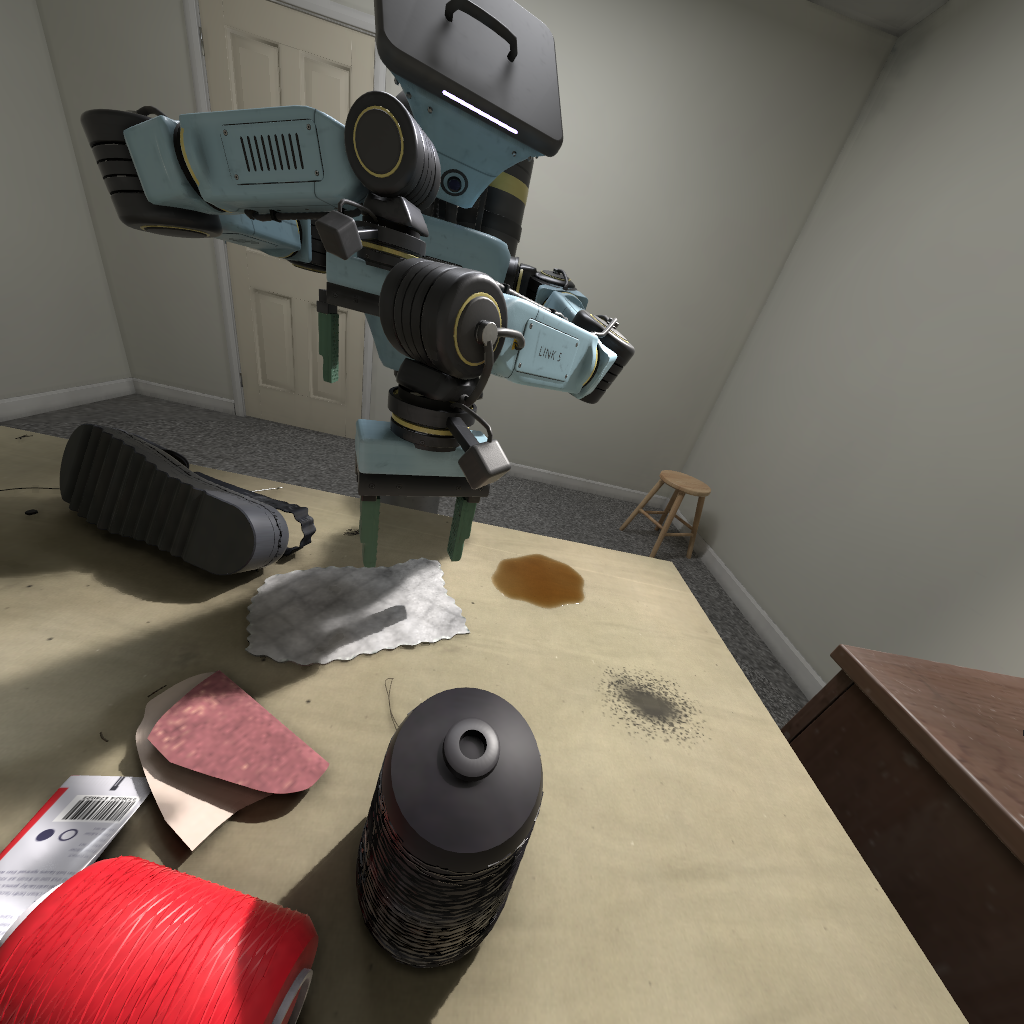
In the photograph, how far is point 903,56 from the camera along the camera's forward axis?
5.345 feet

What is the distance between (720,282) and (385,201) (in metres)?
2.50

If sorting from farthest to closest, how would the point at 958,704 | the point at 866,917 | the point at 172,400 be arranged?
the point at 172,400, the point at 958,704, the point at 866,917

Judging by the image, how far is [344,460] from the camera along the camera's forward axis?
2.30m

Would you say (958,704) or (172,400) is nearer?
(958,704)

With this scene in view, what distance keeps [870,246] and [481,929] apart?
254.4 centimetres

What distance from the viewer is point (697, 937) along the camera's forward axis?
0.22 meters

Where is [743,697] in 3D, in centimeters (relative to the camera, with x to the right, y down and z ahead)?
(24.9, 20.0, 38.9)

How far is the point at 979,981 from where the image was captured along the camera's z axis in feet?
0.95

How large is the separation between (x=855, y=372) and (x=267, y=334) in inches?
123.75

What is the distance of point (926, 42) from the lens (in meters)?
1.54

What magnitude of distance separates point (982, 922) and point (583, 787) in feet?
1.15

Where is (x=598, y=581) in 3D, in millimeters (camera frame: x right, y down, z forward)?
(122, 98, 511)

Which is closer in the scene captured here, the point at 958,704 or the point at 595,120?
the point at 958,704

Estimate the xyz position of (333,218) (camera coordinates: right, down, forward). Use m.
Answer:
(-0.146, -0.240, 0.296)

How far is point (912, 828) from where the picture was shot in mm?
346

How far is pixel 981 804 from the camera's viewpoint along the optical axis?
0.981 feet

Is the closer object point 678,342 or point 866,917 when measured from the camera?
point 866,917

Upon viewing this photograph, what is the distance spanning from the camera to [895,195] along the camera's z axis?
1.53 metres

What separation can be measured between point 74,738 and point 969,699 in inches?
31.48

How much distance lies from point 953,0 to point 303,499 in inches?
120.98

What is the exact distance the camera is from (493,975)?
0.615 feet

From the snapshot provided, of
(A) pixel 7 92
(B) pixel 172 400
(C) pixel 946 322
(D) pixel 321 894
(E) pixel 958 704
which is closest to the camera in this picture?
(D) pixel 321 894
